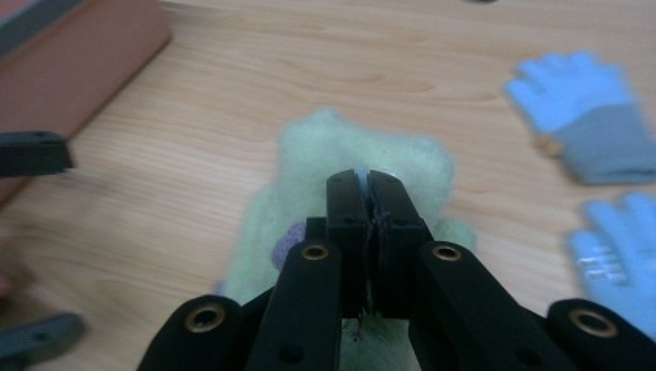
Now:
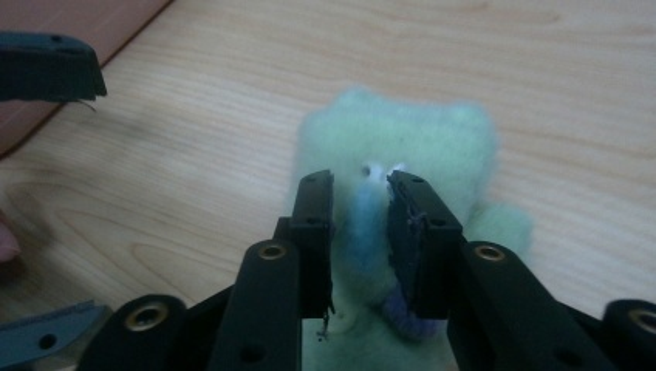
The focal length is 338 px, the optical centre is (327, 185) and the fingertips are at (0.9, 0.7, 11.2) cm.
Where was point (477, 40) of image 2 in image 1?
[372, 106]
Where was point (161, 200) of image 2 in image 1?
[121, 244]
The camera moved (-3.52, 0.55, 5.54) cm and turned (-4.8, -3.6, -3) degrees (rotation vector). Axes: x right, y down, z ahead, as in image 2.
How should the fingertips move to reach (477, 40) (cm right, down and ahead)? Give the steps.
Same point in image 1: (372, 106)
Lens distortion: small
Corrected for the turn = (372, 106) rotated by (4.8, 3.6, 3) degrees = (400, 78)
Shift in x = 400 - 477 = -77 px
Pixels from centre = 400 - 327 = 73 px
Depth = (focal length * move right - pixels from centre * move ahead) / shift = (338 * (-3.52) - 73 * 5.54) / (-77) = (-1189.76 - 404.42) / (-77) = -1594.18 / (-77) = 20.7 cm
Right of the camera = (x - centre x) * depth / focal length = (477 - 327) * 20.7 / 338 = 9.2 cm
Down from the camera = (y - centre y) * depth / focal length = (40 - 185) * 20.7 / 338 = -8.9 cm
Offset = (right, down, depth) - fingertips = (9.2, -8.9, 20.7) - (0.9, 0.7, 11.2) = (8.3, -9.6, 9.5) cm
If I closed now, would that point be between the fingertips? no
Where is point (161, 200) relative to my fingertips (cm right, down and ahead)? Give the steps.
Same point in image 1: (121, 244)
Lens distortion: small, but the point shifts too little to triangulate reliably
Depth ≈ 16.6 cm
Right of the camera = (x - centre x) * depth / focal length = (161 - 327) * 16.6 / 338 = -8.2 cm
Down from the camera = (y - centre y) * depth / focal length = (200 - 185) * 16.6 / 338 = 0.7 cm
Offset = (right, down, depth) - fingertips = (-8.2, 0.7, 16.6) - (0.9, 0.7, 11.2) = (-9.1, 0.0, 5.4) cm
If I closed now, would that point be between the fingertips? no
